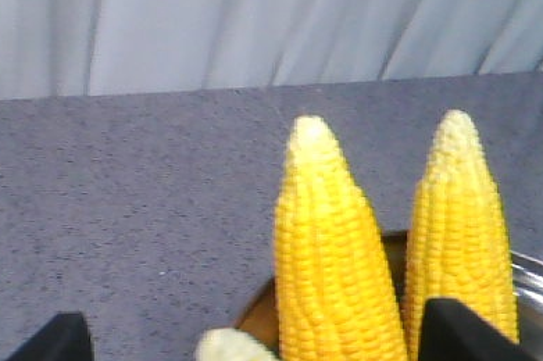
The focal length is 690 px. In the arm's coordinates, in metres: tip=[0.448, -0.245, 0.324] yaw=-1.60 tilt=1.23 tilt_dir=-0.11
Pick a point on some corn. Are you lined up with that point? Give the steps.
Corn: pixel (338, 304)
Going straight down, the gripper lands: below the image
Gap right in the image ≈ 0.056 m
Gap up in the image ≈ 0.090 m
Image right, in the arm's axes = (cos(yaw), sin(yaw)) = (cos(-1.60), sin(-1.60)) = (-0.029, -1.000)
Image up, in the arm's axes = (-sin(yaw), cos(yaw)) = (1.000, -0.029)
Move = gap right · image right + gap up · image up = 0.056 · (-0.029, -1.000) + 0.090 · (1.000, -0.029) = (0.088, -0.059) m
New position = tip + move = (0.448, -0.245) + (0.088, -0.059) = (0.536, -0.304) m
Length of the move = √(0.088² + (-0.059)²) = 0.106 m
Lined up (within 0.02 m)? 0.106 ≥ 0.02, so no
